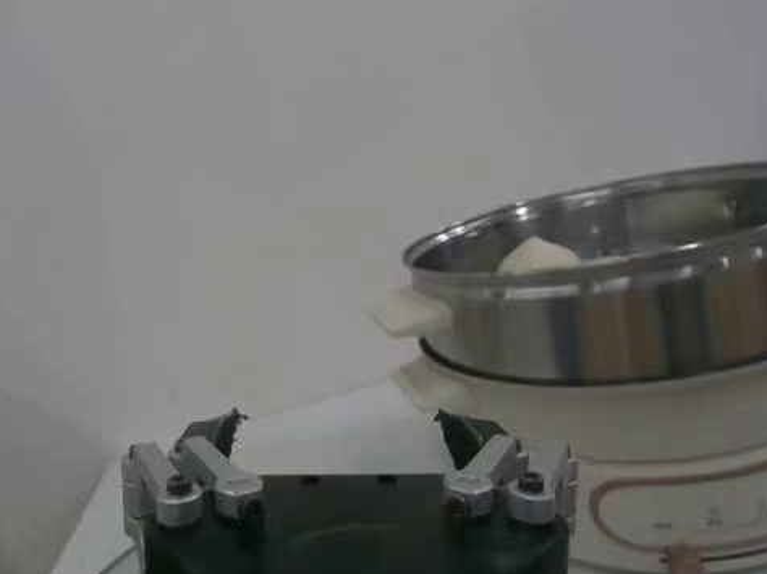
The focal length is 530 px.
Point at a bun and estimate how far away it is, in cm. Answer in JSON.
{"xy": [534, 253], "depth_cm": 45.7}
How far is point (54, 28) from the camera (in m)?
0.61
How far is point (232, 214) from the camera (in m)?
0.69
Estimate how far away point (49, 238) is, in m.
0.67
